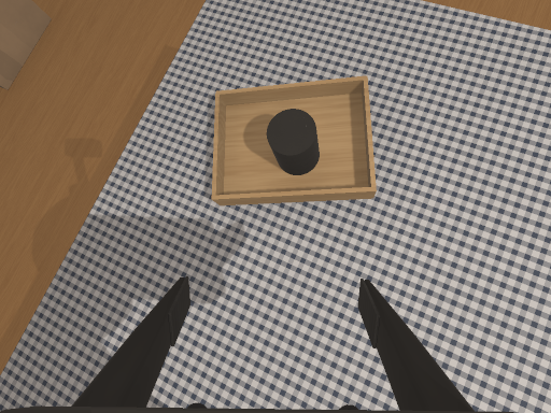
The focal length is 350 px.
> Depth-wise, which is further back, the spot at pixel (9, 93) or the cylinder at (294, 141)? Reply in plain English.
It's the spot at pixel (9, 93).
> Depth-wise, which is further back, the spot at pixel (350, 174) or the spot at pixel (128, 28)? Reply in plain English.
It's the spot at pixel (128, 28).
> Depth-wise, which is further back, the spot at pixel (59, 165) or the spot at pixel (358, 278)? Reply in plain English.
It's the spot at pixel (59, 165).
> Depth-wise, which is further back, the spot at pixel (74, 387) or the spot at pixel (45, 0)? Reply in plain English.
It's the spot at pixel (45, 0).
